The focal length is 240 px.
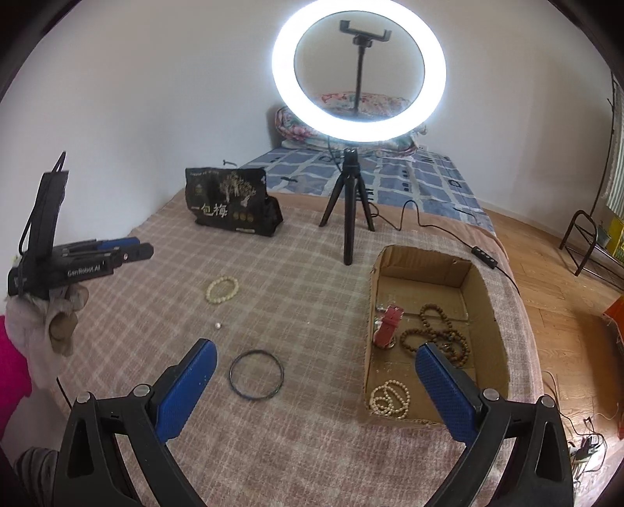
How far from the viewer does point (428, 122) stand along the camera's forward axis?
3.992 ft

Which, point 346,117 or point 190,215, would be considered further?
point 190,215

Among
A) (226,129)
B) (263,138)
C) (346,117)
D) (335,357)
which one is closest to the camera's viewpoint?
(335,357)

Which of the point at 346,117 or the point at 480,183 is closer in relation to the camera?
the point at 346,117

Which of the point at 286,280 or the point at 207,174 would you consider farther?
the point at 207,174

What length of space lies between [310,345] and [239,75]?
107.1cm

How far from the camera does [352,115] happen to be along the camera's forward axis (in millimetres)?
321

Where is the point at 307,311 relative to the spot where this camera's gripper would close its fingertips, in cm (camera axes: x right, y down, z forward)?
(-1.0, 2.2, 22.3)

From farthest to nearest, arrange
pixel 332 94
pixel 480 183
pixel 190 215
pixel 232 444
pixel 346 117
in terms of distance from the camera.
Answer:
pixel 480 183 > pixel 332 94 > pixel 190 215 > pixel 346 117 > pixel 232 444

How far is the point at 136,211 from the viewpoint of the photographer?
1.800ft

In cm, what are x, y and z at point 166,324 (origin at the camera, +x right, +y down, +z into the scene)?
(-23.6, 8.5, 32.6)

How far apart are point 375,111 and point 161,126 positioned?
0.883m

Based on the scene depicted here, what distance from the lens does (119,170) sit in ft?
1.472

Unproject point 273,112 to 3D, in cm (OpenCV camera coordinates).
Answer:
(-21.8, -86.4, 108.6)

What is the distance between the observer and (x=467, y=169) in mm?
1313

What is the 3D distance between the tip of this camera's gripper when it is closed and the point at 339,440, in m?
0.171

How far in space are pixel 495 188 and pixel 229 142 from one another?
1.726 m

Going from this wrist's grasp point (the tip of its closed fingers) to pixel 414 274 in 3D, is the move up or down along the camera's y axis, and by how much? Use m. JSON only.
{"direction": "up", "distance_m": 0.030}

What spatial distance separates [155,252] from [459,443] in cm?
65.2

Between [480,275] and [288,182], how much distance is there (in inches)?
25.35

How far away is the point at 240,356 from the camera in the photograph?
0.957 ft

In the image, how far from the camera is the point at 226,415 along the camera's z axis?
231mm

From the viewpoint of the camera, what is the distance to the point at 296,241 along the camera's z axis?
48.7 centimetres

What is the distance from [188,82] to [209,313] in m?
0.761

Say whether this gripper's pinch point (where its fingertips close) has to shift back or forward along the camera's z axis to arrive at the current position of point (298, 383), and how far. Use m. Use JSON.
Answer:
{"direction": "forward", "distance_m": 0.138}

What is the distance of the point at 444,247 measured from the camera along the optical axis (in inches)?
18.49

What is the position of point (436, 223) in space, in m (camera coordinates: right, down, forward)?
(0.314, -0.122, 0.547)
